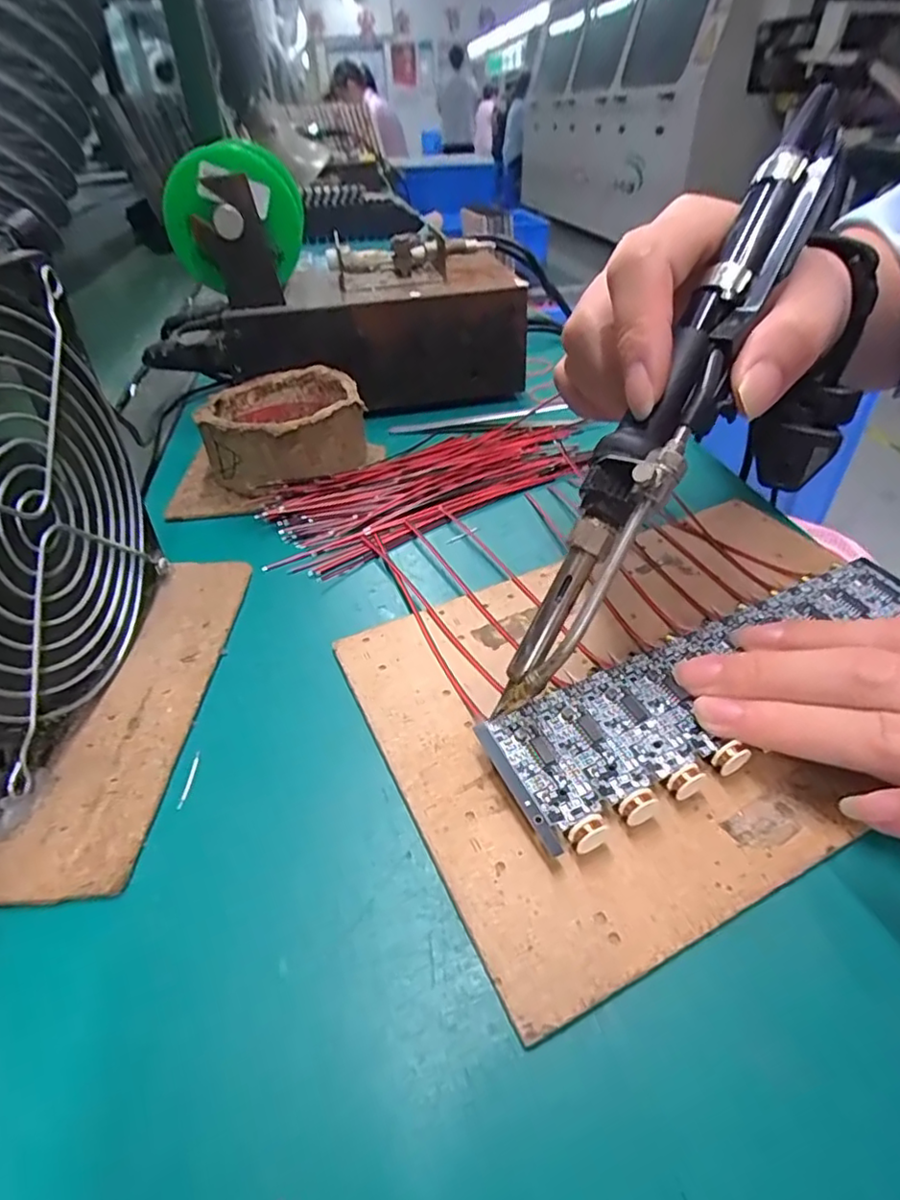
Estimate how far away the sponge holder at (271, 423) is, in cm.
32.0
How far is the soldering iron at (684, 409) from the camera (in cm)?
16.9
